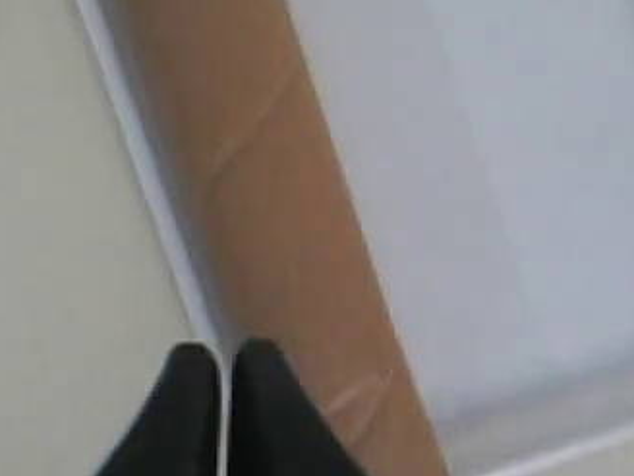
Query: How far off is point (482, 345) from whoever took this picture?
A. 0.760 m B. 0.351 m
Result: B
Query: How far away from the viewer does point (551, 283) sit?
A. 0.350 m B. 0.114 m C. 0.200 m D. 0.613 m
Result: A
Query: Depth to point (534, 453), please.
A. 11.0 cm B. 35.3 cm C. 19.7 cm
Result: B
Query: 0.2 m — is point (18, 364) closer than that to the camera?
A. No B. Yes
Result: A
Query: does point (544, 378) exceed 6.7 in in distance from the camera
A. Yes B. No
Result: A
